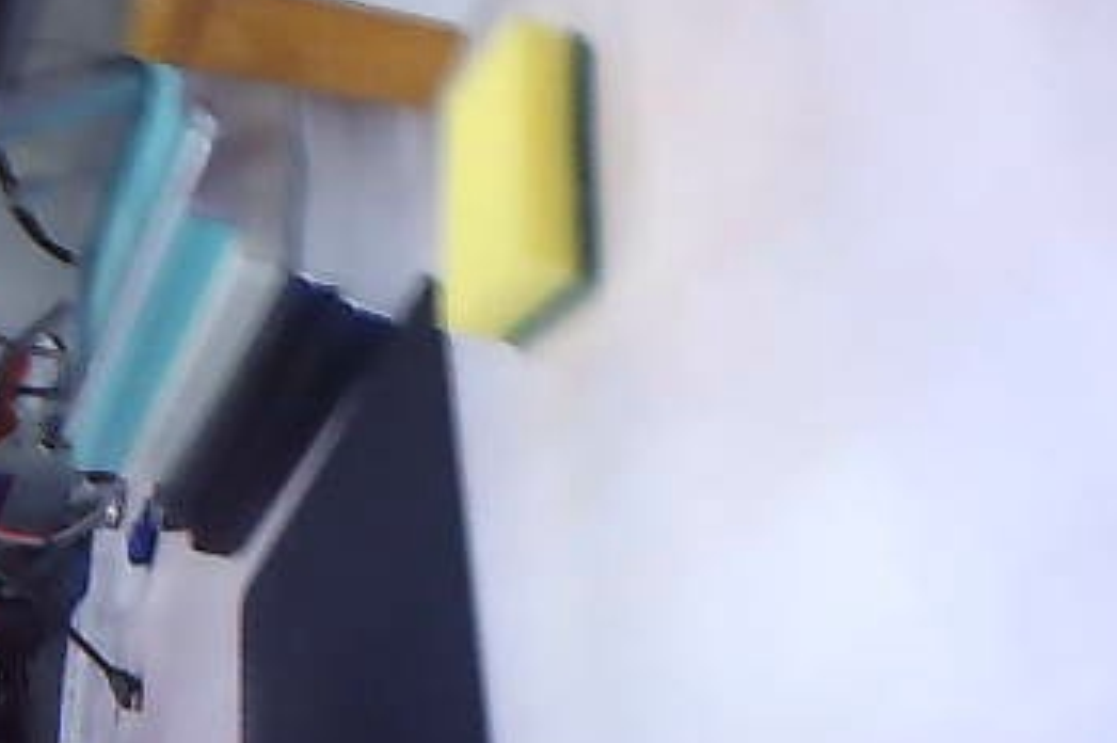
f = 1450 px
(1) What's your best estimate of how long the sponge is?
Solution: 11.8 cm
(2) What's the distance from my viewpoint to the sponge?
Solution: 52.1 cm
